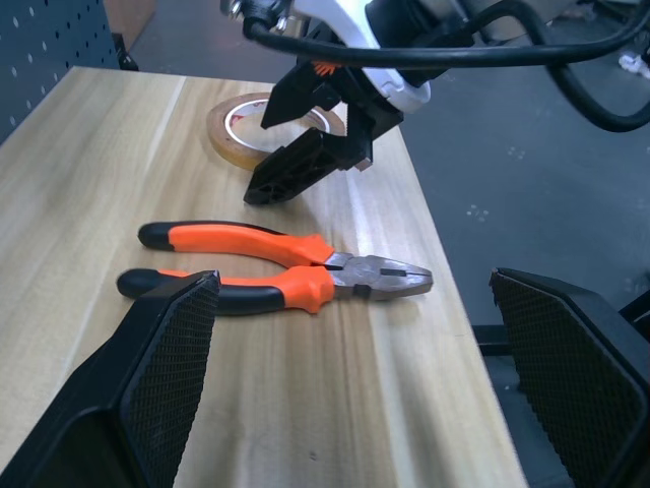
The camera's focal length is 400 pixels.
Work out how far the surface at (614, 345) is from the surface at (402, 167).
Answer: 10.5 in
Estimate the distance between the camera and the surface at (614, 345).
Answer: 2.4 in
what is distance of the surface at (402, 167) to the camera
Answer: 12.5 in
